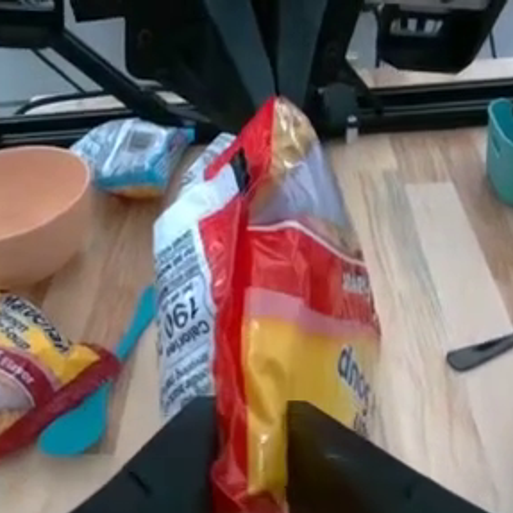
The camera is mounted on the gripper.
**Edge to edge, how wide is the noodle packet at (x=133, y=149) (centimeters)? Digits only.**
10.3

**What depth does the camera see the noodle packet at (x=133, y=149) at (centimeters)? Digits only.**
55.9

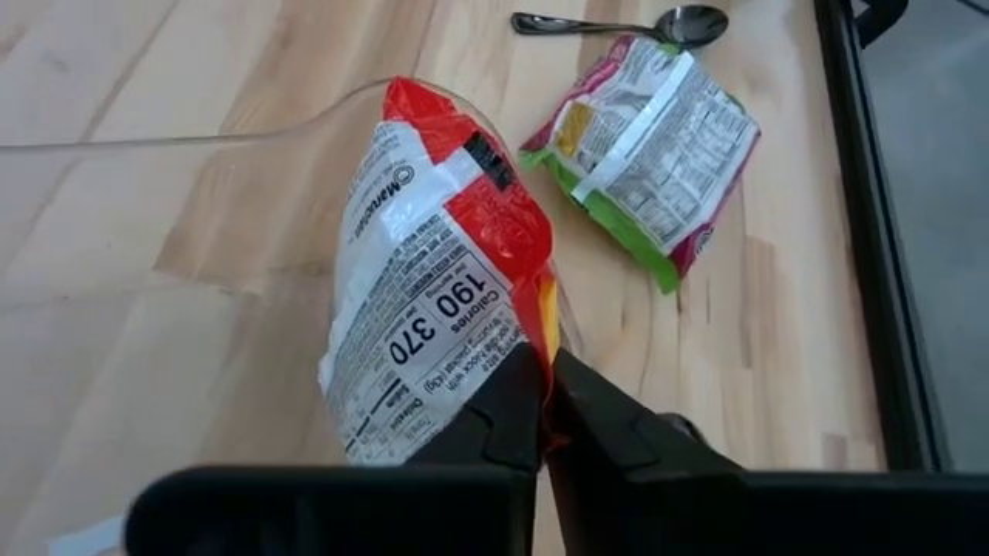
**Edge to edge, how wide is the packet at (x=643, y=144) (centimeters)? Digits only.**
11.0

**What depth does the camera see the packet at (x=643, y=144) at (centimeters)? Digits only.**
25.7

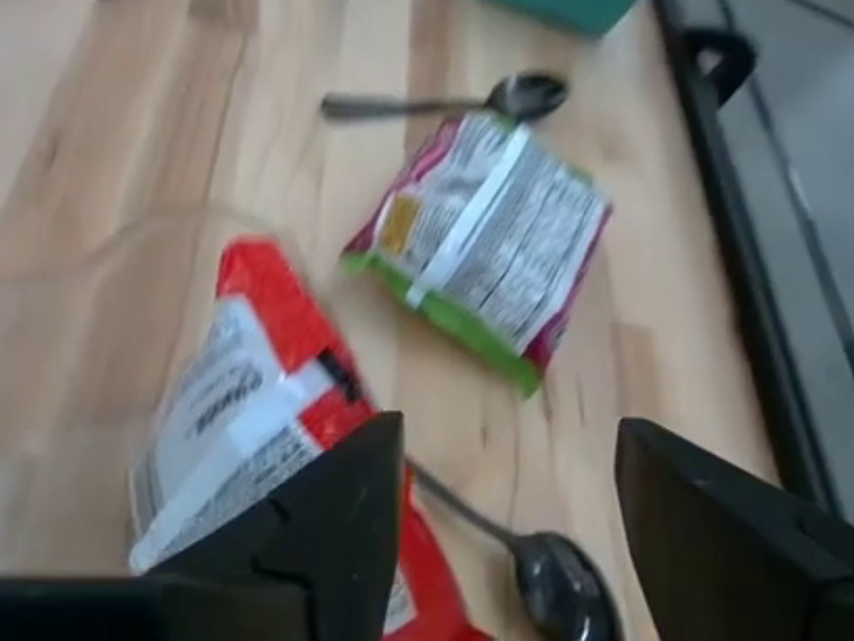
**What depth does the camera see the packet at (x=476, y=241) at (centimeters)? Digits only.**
31.4

